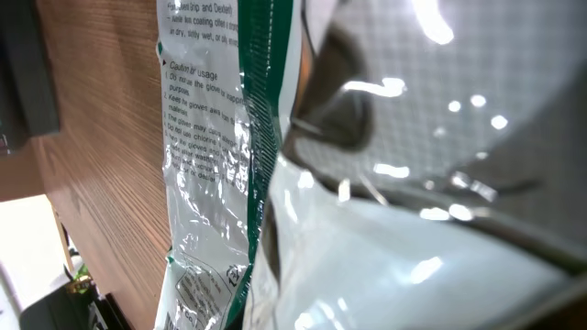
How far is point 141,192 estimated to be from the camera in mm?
191

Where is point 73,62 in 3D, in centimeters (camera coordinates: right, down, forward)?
(-16.4, -7.7, 22.3)

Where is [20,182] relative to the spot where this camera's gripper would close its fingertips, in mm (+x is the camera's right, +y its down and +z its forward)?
(-543, 2, 498)

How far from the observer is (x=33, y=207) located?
1896mm

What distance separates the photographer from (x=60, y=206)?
0.512m

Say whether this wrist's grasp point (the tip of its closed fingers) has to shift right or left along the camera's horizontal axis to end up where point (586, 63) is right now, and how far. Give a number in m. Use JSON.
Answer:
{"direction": "right", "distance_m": 0.044}

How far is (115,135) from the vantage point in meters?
0.200

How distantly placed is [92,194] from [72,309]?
2375mm

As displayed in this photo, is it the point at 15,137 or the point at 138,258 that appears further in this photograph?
the point at 15,137

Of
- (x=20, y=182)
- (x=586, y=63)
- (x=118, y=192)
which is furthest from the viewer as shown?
(x=20, y=182)

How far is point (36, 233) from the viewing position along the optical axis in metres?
1.983

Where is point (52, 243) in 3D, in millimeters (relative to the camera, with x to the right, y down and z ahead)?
(-1654, 550, 2047)

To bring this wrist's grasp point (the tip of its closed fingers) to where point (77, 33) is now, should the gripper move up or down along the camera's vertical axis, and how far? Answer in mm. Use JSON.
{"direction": "up", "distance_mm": 124}

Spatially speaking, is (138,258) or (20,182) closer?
(138,258)

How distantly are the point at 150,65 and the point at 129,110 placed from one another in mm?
45

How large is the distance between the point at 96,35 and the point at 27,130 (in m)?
0.205

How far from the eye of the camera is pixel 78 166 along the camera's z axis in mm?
313

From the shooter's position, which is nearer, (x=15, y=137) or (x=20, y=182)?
(x=15, y=137)

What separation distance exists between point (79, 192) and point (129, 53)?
279mm

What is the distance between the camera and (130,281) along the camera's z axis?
28.2cm

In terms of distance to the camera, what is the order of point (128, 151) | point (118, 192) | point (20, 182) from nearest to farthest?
point (128, 151) → point (118, 192) → point (20, 182)

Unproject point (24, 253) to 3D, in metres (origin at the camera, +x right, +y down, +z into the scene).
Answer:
(-1.802, 0.603, 1.993)

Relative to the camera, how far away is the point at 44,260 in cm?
210.7

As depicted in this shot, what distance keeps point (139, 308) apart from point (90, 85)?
208 mm

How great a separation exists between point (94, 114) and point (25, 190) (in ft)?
1.831

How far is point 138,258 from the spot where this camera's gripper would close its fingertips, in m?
0.195

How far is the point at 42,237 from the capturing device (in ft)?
6.637
